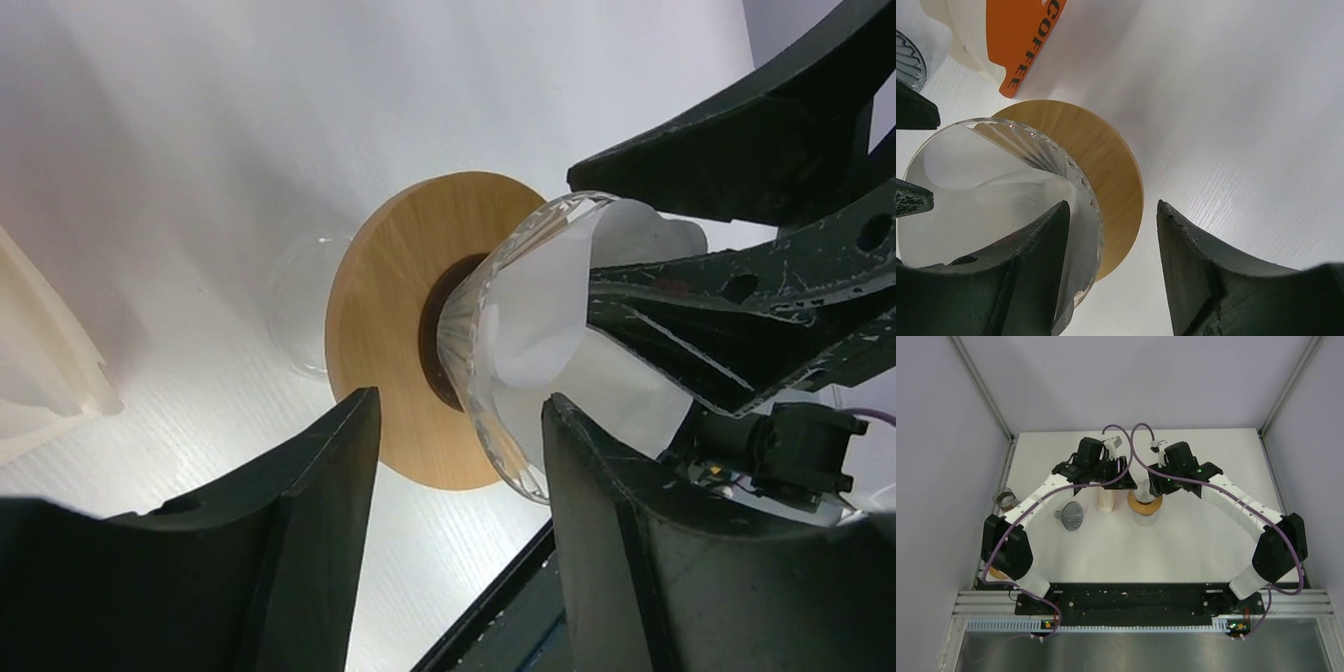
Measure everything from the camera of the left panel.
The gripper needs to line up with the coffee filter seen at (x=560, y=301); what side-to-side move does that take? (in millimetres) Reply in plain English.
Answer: 25 millimeters right to line up with the coffee filter seen at (x=560, y=301).
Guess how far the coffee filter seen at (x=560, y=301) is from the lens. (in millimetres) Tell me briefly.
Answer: 138 millimeters.
